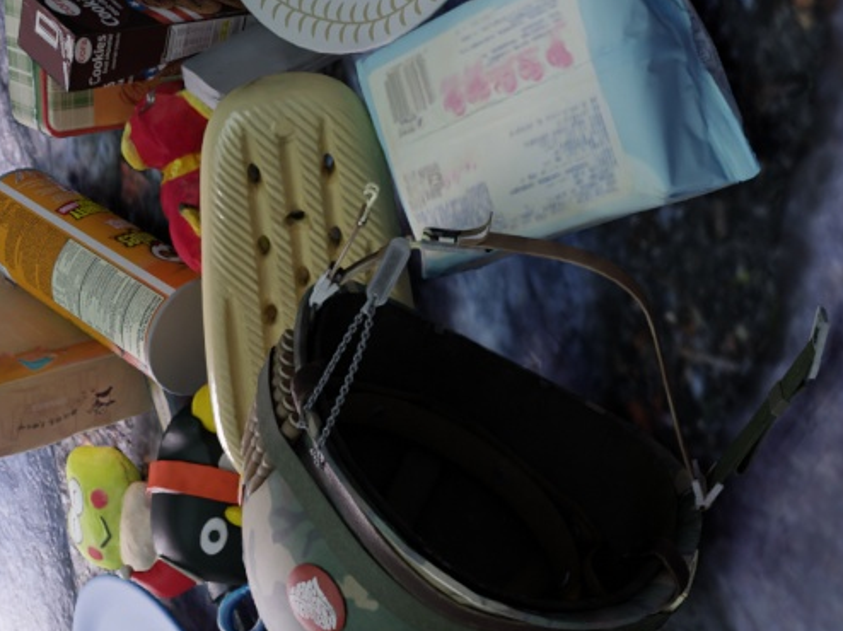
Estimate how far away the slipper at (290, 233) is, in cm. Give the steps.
Edge pixels: (240, 86), (240, 473)
Actual span across the view ≈ 19.8 cm
Apparent span = 473 − 86 = 387 px
Focal length ≈ 1570 px
Distance from the camera = focal length × actual span / apparent span = 1570 × 19.8 / 387 = 80.3 cm
